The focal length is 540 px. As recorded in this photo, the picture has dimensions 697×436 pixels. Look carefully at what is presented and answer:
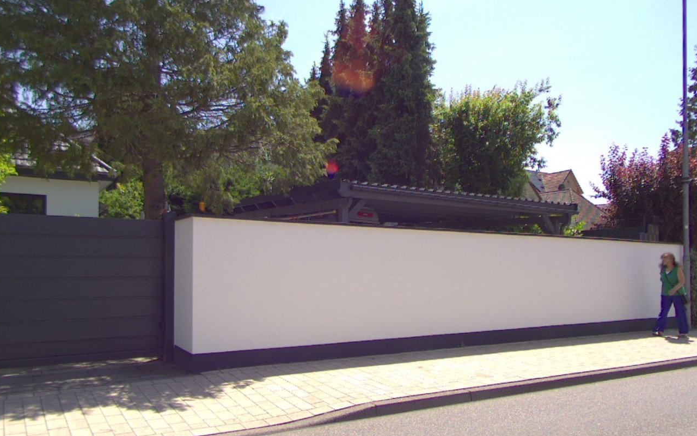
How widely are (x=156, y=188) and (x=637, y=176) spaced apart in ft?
37.9

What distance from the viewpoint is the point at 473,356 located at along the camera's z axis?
7.80 meters

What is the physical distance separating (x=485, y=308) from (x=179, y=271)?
5280mm

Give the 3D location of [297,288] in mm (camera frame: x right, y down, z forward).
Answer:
(-697, 915, 7172)

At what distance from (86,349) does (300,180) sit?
3.90m

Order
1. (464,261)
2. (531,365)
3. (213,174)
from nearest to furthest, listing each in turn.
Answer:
(531,365)
(464,261)
(213,174)

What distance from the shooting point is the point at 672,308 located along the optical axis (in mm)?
11396

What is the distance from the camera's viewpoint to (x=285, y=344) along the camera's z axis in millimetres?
7025

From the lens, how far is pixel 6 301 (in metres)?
5.96

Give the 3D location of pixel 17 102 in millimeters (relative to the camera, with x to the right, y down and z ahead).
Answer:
(-4078, -1372, 6441)

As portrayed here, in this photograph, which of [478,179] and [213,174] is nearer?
[213,174]

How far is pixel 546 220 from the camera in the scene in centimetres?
1205

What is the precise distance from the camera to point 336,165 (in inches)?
804

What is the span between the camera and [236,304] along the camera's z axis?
261 inches

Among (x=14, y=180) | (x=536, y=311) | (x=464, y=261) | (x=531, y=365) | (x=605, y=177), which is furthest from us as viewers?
(x=14, y=180)

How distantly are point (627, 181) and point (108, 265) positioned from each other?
12.7m

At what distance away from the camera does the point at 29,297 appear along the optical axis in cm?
608

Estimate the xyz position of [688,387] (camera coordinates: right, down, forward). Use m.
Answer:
(4.17, 2.02, 6.78)

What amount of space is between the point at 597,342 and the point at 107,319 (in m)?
7.96

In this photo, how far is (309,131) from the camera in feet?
25.6

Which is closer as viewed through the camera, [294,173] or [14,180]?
[294,173]

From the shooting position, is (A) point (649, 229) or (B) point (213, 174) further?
(A) point (649, 229)

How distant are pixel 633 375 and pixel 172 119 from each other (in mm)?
7075
